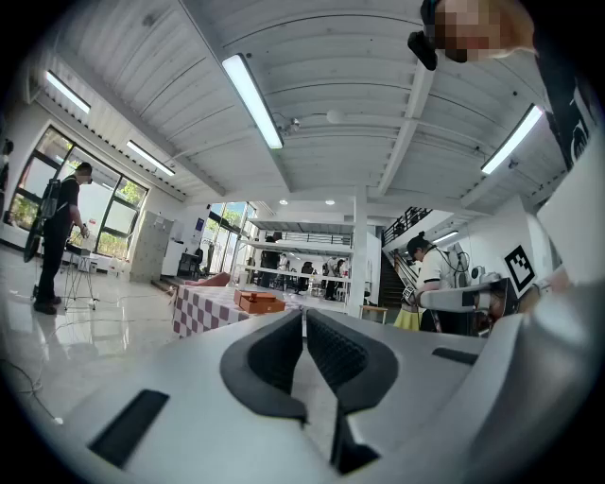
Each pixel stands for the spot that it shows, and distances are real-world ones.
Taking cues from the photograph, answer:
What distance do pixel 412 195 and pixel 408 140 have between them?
161.3 cm

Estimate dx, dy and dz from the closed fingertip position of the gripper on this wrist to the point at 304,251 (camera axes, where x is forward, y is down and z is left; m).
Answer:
(2.560, 0.143, -0.029)

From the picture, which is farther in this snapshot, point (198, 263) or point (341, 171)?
point (198, 263)

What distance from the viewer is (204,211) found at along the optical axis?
482.6 centimetres

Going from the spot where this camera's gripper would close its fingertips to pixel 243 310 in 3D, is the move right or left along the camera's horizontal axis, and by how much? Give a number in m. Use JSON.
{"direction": "left", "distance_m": 0.329}

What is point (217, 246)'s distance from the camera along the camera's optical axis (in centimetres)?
584.7

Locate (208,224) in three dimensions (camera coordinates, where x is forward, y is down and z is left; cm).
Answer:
(522.6, -69.8, 387.1)

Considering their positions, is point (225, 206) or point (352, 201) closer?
point (352, 201)

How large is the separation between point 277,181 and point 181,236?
3574mm

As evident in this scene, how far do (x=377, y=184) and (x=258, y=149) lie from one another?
236.4cm

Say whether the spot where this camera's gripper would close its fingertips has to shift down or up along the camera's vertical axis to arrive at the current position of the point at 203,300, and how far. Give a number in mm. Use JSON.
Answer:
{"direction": "down", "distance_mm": 310}

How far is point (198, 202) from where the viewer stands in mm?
3774

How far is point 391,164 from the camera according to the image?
1855 mm

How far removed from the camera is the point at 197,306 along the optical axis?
74.9 centimetres

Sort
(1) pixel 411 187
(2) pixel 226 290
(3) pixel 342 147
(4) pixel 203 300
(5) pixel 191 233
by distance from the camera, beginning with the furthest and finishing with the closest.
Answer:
(5) pixel 191 233 > (1) pixel 411 187 > (3) pixel 342 147 > (2) pixel 226 290 > (4) pixel 203 300

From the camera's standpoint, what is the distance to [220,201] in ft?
11.713

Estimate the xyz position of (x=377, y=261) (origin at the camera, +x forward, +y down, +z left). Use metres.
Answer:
(3.875, 0.582, -2.182)

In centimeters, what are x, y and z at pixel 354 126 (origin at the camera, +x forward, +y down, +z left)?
(153.1, -153.1, -67.7)

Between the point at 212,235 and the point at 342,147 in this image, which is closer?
the point at 342,147

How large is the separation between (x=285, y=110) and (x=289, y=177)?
1.434 metres

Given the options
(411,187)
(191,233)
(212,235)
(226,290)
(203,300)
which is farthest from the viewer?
(212,235)

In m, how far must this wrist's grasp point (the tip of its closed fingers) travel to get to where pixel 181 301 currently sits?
1.179

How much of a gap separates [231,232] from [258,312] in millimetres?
6931

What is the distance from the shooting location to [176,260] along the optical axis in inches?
133.90

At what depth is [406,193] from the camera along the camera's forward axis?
2566 mm

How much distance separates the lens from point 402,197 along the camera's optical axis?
2.573 m

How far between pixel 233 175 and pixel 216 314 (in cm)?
306.4
